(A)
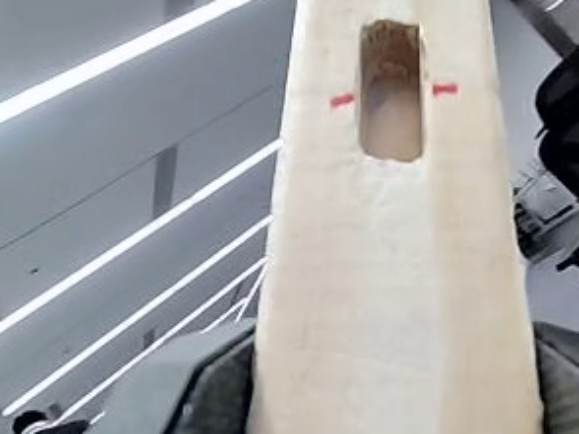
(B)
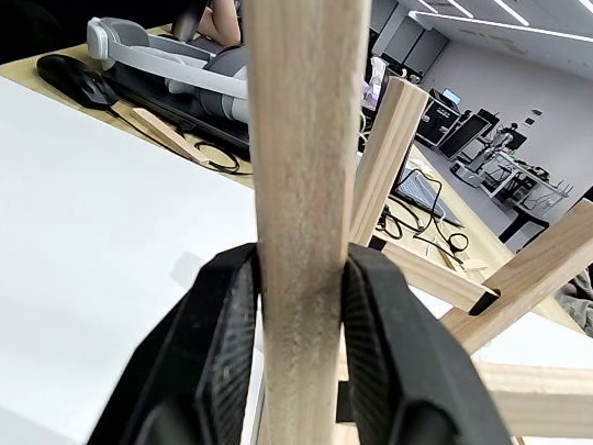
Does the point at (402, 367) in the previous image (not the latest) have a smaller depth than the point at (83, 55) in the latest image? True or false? True.
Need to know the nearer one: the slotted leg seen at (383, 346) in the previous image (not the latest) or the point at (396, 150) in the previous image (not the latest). slotted leg seen at (383, 346) in the previous image (not the latest)
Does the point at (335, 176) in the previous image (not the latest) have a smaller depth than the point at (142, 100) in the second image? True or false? True.
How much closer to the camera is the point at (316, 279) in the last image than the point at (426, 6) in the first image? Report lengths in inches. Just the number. 1.2
